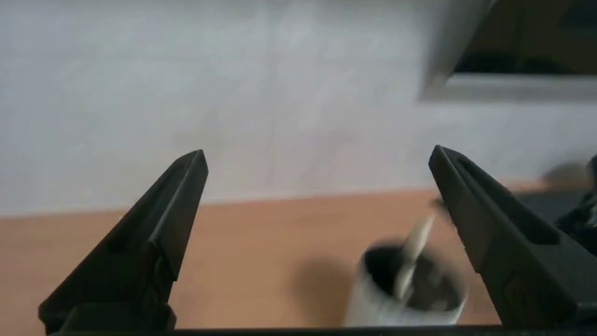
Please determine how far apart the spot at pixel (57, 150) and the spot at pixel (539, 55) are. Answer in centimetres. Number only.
121.3

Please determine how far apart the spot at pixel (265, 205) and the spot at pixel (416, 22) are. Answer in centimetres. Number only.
61.7

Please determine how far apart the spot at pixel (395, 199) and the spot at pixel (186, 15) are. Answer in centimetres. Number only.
75.9

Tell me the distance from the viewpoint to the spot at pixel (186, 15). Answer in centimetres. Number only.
64.1

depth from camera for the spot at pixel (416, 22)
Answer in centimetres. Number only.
75.6

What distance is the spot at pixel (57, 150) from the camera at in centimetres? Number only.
73.1

